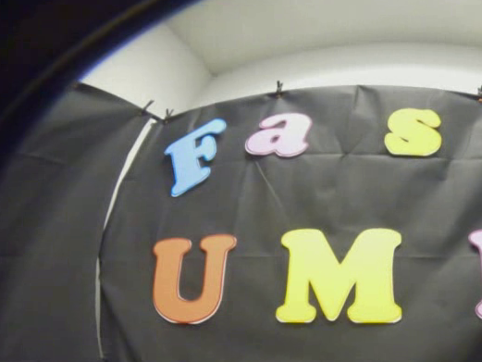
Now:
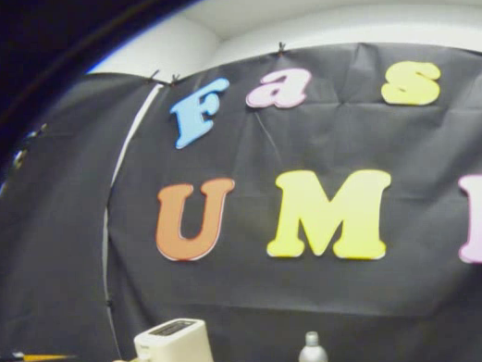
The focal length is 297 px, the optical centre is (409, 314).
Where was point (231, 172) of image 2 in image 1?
[232, 227]
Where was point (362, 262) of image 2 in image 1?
[377, 326]
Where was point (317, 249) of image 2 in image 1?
[330, 314]
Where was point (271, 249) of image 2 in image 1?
[281, 314]
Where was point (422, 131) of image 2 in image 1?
[428, 185]
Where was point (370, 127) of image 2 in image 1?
[376, 181]
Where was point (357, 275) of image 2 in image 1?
[373, 339]
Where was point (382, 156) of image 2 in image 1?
[390, 212]
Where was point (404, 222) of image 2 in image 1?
[418, 283]
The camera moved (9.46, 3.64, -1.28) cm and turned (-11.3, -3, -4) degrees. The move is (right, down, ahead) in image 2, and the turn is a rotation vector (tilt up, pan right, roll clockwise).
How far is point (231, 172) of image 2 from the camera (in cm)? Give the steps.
Same point in image 1: (232, 227)
Lens distortion: too large to triangulate
Depth ≈ 72.9 cm
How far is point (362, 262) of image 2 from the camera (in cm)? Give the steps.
Same point in image 1: (377, 326)
Lens distortion: too large to triangulate
Depth ≈ 83.7 cm
